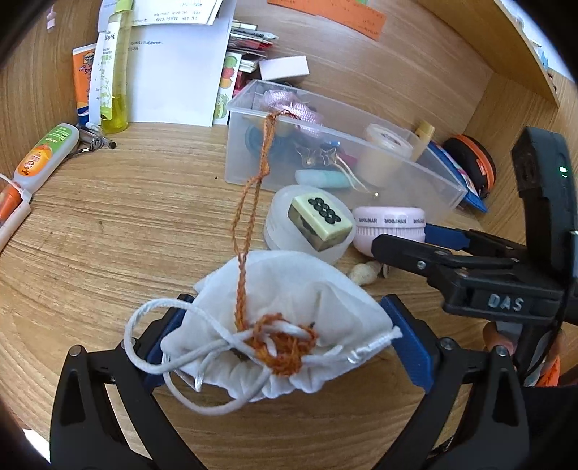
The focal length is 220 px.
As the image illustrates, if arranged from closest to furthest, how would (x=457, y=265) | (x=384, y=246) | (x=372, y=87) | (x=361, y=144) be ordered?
1. (x=457, y=265)
2. (x=384, y=246)
3. (x=361, y=144)
4. (x=372, y=87)

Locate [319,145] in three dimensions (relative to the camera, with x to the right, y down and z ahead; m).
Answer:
(0.024, -0.070, 0.165)

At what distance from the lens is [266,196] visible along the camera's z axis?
0.655ft

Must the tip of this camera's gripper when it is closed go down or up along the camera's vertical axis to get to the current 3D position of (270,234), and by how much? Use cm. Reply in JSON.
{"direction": "up", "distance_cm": 3.4}

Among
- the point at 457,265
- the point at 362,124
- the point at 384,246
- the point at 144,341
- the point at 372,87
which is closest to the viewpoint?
the point at 144,341

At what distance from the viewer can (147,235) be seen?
5.31 inches

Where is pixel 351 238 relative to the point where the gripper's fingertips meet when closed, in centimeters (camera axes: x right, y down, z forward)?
(4.2, -3.2, 1.6)

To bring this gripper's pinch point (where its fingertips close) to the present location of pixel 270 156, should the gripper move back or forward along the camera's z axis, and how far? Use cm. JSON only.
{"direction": "forward", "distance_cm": 4.5}

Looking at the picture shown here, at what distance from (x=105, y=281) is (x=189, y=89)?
25.2cm

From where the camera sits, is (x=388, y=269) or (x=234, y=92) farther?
(x=234, y=92)

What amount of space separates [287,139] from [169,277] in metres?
0.130

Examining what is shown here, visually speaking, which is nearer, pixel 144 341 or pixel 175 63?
pixel 144 341

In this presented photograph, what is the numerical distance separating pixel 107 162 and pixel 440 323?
368 millimetres

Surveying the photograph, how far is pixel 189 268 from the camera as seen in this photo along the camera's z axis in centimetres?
13.0

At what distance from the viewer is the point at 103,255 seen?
0.111 m

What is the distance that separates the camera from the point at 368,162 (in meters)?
0.175

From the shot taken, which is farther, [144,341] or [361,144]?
[361,144]

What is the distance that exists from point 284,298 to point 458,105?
1.930 feet

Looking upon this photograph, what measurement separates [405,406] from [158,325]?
0.152 metres

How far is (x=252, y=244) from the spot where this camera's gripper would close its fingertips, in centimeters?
4.6

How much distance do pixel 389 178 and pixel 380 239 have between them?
0.085 metres

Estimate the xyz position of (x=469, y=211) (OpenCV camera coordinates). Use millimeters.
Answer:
(406, -51, 375)

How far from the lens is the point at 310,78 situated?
0.331 m

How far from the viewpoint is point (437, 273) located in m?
0.096

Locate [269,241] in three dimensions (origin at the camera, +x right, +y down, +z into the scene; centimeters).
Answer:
(-1.4, 0.5, 15.5)

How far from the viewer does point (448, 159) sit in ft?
1.134

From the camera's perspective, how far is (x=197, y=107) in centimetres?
24.7
